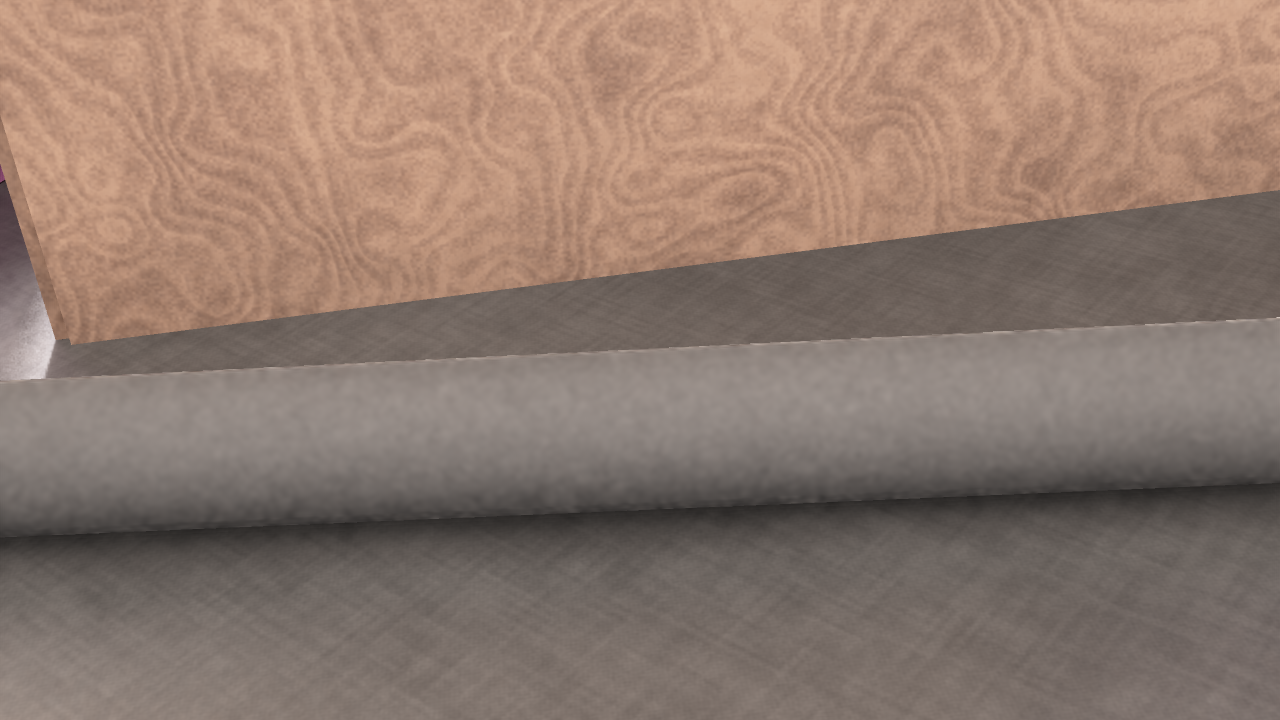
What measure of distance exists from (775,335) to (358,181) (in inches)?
3.29

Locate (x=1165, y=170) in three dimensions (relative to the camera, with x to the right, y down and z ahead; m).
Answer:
(0.106, -0.038, 0.323)

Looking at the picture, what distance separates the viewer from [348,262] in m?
0.311

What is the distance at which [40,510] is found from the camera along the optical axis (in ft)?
0.806

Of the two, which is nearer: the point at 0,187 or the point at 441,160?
the point at 441,160

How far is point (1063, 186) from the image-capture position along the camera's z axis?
0.322 metres

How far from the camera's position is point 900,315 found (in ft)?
0.977

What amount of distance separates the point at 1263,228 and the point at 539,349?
0.144 m

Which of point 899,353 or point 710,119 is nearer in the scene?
point 899,353

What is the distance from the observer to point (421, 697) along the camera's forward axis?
221 millimetres

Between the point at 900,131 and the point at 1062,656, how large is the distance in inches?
4.95

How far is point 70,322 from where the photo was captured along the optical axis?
31.0 cm

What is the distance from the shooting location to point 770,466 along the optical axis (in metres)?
0.237

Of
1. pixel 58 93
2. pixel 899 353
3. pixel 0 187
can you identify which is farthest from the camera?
pixel 0 187

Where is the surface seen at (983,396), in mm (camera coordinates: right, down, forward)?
(50, 5, 234)

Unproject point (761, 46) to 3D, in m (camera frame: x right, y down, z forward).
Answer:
(0.023, -0.058, 0.298)

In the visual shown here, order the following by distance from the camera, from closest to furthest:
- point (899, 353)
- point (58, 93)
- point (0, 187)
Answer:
point (899, 353)
point (58, 93)
point (0, 187)

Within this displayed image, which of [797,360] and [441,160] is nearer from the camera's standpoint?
[797,360]

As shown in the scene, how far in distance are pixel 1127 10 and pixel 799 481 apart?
12.7 cm

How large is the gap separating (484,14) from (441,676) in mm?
124

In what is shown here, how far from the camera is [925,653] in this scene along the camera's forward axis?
8.69 inches

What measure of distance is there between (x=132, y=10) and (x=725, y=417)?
5.14 inches

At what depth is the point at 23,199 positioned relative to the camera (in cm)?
29.9
